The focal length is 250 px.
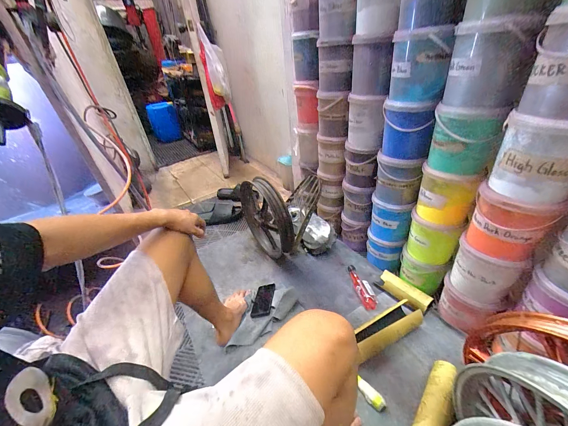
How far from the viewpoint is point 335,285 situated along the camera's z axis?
40.55 inches

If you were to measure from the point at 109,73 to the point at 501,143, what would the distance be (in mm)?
2410

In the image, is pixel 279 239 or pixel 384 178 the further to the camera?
pixel 279 239

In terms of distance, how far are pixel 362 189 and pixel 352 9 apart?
57.1 cm

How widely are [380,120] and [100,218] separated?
0.786m

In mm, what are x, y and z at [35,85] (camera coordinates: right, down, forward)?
(-809, -413, 811)

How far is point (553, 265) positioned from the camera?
537mm

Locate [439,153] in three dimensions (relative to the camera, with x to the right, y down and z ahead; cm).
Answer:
(41.5, -15.8, 66.5)

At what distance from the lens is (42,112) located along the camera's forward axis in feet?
2.838

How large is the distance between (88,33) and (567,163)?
96.82 inches

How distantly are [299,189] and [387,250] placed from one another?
500 millimetres

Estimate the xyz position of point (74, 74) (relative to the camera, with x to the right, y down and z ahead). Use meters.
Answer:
(-0.825, -0.545, 0.984)

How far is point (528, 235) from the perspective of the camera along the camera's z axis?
0.562m

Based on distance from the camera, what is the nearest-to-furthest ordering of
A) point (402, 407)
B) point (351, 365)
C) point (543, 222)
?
1. point (351, 365)
2. point (543, 222)
3. point (402, 407)

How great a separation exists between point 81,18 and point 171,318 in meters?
2.083

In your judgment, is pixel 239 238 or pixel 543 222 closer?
pixel 543 222

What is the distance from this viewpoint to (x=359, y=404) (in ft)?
2.214

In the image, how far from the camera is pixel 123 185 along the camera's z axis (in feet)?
2.795

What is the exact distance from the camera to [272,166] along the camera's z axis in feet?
6.191

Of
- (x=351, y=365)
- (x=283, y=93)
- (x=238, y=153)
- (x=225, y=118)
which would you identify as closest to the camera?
(x=351, y=365)

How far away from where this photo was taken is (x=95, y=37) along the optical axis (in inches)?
67.95

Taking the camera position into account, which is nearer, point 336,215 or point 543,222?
point 543,222

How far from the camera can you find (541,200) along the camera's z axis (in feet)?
1.708
